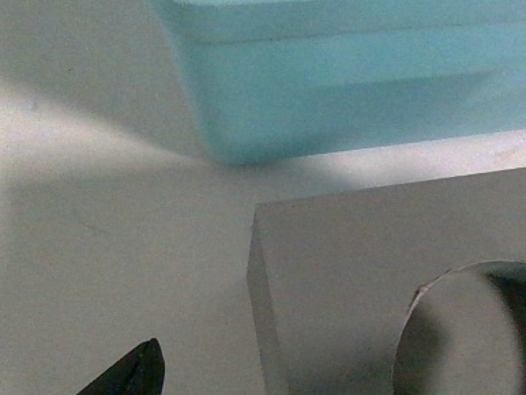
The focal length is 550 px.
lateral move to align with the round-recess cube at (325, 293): 9 mm to the left
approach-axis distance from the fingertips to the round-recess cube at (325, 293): 7 mm
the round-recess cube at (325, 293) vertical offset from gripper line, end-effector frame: 7 mm up
